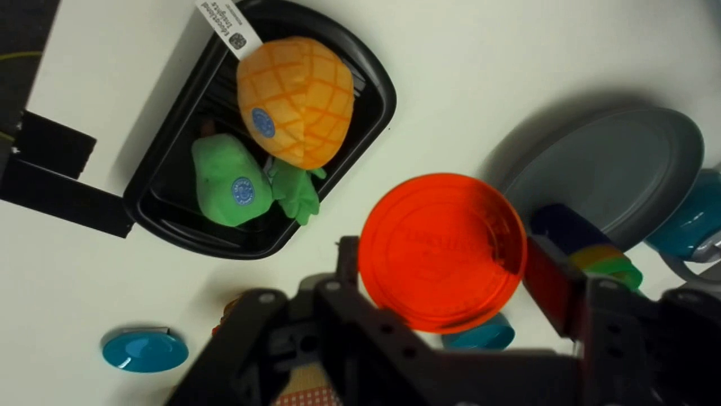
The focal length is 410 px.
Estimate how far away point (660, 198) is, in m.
0.522
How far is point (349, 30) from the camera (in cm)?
31.5
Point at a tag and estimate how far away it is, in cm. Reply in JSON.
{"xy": [228, 27], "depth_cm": 27.6}
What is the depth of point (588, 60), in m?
0.401
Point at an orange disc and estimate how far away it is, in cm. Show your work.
Pixel: (434, 248)
Endpoints: (375, 205), (510, 297)
Size in pixels = sqrt((510 - 375)^2 + (297 - 205)^2) = 163 px
Physical size: about 6.5 cm
Depth = focal length * physical size / size in pixels = 410 * 6.5 / 163 = 16.3 cm
